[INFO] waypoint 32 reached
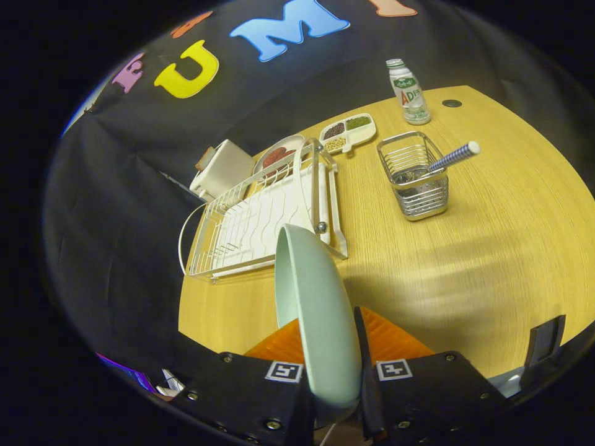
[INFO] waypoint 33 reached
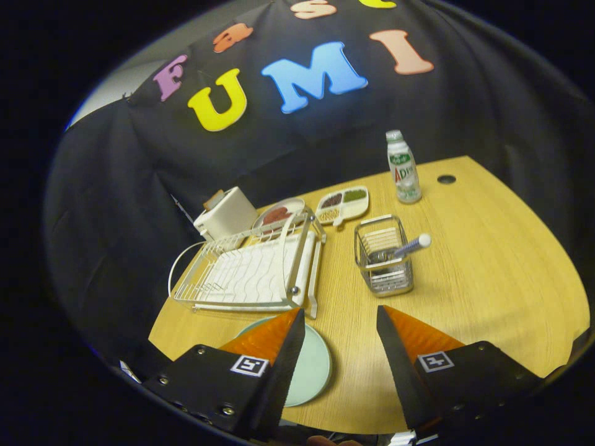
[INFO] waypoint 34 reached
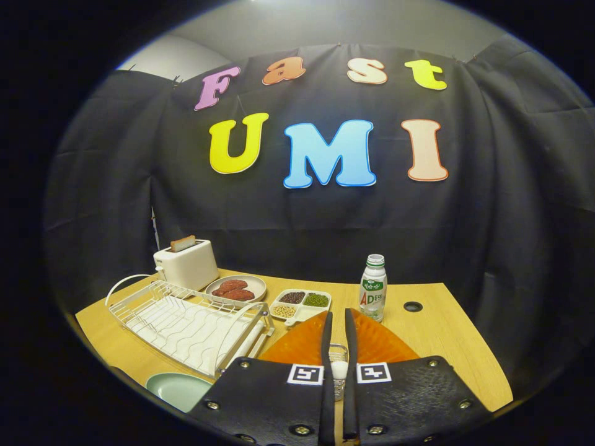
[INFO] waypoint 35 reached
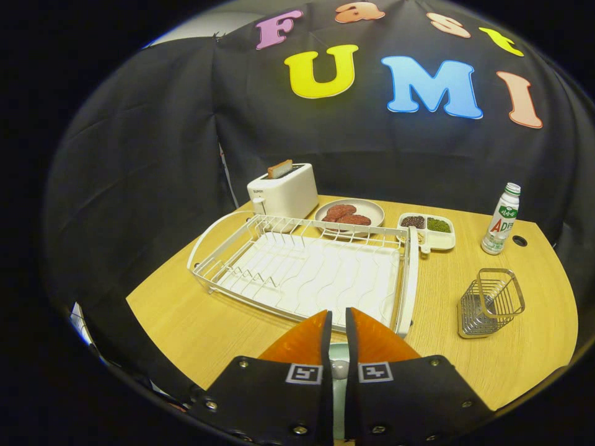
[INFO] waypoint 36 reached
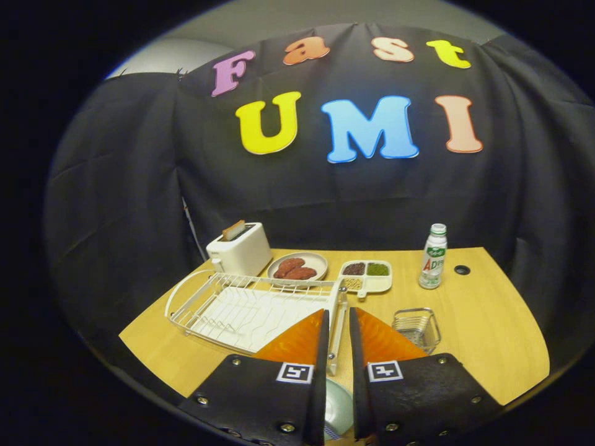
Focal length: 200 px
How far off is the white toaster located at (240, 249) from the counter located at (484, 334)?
67.4 centimeters
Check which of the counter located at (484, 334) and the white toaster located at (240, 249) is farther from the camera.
the white toaster
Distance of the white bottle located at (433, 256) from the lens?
38.9 centimeters
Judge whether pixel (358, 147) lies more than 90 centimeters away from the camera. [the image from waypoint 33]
no
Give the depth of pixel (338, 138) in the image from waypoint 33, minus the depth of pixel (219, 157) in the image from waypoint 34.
-11.8 centimeters
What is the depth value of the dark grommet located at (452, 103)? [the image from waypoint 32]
32.2 centimeters
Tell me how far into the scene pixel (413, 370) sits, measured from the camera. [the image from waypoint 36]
4.9 centimeters
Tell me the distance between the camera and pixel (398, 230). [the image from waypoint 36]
72.9 centimeters
